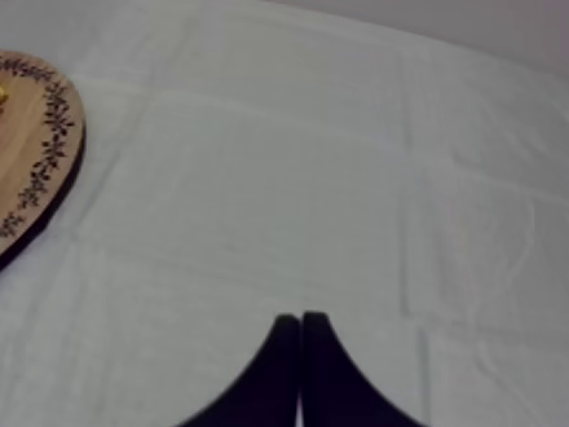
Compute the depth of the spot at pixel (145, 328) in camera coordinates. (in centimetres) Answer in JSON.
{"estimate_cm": 27.6}
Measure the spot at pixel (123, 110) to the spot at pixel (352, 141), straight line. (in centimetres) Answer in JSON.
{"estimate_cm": 19.7}
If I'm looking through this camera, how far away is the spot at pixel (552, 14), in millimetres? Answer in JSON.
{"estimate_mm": 561}
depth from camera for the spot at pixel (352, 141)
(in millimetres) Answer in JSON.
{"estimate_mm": 428}
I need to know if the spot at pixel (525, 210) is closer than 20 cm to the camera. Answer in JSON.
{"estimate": false}
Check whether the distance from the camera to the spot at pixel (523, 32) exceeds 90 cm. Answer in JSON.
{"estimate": false}
